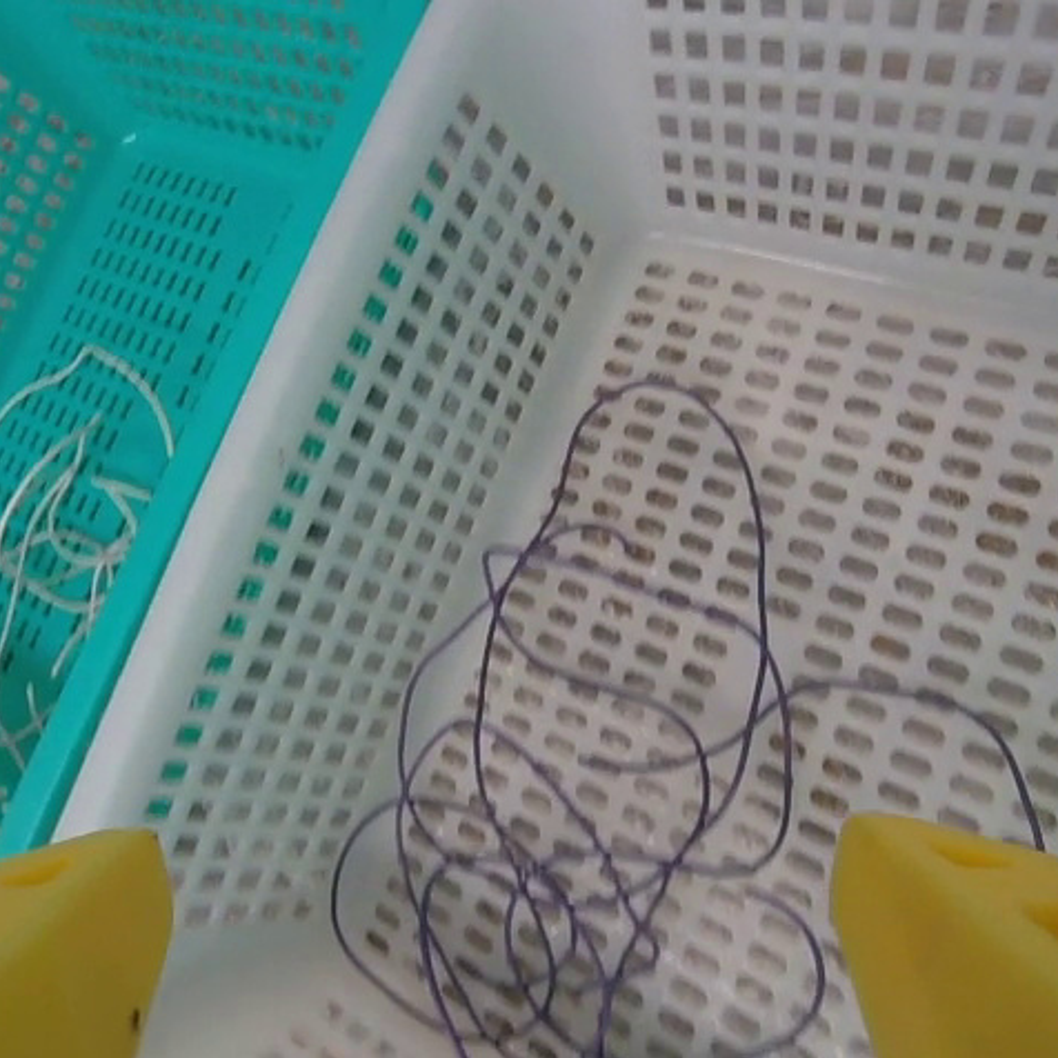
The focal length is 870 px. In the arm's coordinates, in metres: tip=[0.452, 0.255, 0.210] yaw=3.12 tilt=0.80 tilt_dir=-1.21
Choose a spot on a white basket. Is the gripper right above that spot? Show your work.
White basket: pixel (894, 223)
Spot straight below the gripper: (719, 815)
Error right in the image ≈ 0.068 m
Error up in the image ≈ 0.165 m
Image right, in the arm's axes = (cos(yaw), sin(yaw)) = (cos(3.12), sin(3.12)) = (-1.000, 0.022)
Image up, in the arm's axes = (-sin(yaw), cos(yaw)) = (-0.022, -1.000)
Move = error right * image right + error up * image up = 0.068 * (-1.000, 0.022) + 0.165 * (-0.022, -1.000) = (-0.072, -0.164) m
Goal = tip + move = (0.452, 0.255) + (-0.072, -0.164) = (0.380, 0.091) m
Distance to move = sqrt((-0.072)^2 + (-0.164)^2) = 0.179 m
Lined up (within 0.02 m)? 0.179 >= 0.02, so no
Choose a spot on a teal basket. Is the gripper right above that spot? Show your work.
Teal basket: pixel (25, 183)
Spot straight below the gripper: (719, 815)
Error right in the image ≈ -0.279 m
Error up in the image ≈ 0.279 m
Image right, in the arm's axes = (cos(yaw), sin(yaw)) = (cos(3.12), sin(3.12)) = (-1.000, 0.022)
Image up, in the arm's axes = (-sin(yaw), cos(yaw)) = (-0.022, -1.000)
Move = error right * image right + error up * image up = -0.279 * (-1.000, 0.022) + 0.279 * (-0.022, -1.000) = (0.273, -0.285) m
Goal = tip + move = (0.452, 0.255) + (0.273, -0.285) = (0.725, -0.030) m
Distance to move = sqrt(0.273^2 + (-0.285)^2) = 0.395 m
Lined up (within 0.02 m)? 0.395 >= 0.02, so no
